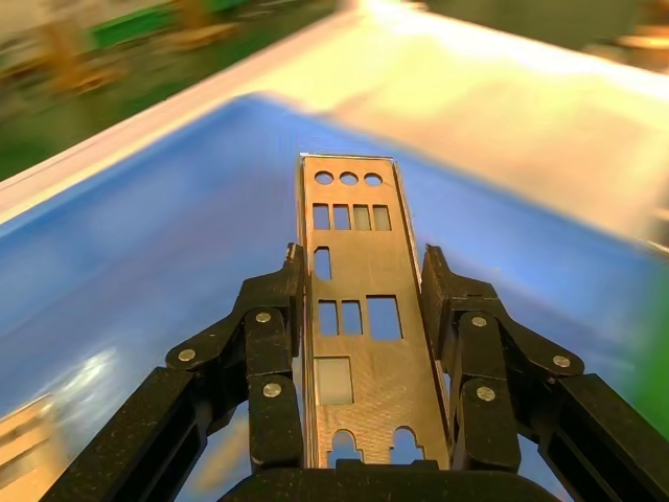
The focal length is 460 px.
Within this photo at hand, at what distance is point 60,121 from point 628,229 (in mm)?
2431

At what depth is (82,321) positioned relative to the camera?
13.85 inches

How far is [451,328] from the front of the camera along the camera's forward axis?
12.5 centimetres

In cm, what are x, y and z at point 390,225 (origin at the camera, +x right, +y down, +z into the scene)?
(2.2, -1.0, 17.8)

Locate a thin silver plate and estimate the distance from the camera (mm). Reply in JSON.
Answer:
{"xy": [354, 303], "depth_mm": 155}

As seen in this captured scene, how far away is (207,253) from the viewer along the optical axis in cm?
39.5

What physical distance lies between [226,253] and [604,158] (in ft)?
1.291

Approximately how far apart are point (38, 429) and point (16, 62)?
8.319ft

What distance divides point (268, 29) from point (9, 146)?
4.964 feet

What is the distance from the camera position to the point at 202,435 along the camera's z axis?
0.104 meters

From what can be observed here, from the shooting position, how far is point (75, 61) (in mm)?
2318

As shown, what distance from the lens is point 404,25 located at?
0.706 meters

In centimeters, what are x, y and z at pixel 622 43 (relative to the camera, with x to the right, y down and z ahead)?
(87.8, -63.2, 136.4)

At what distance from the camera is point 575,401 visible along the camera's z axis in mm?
93

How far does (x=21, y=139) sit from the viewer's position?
6.790 ft

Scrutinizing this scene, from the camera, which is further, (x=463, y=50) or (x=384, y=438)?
(x=463, y=50)

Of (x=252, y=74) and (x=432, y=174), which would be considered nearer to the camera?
(x=432, y=174)

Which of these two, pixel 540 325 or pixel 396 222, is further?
pixel 540 325
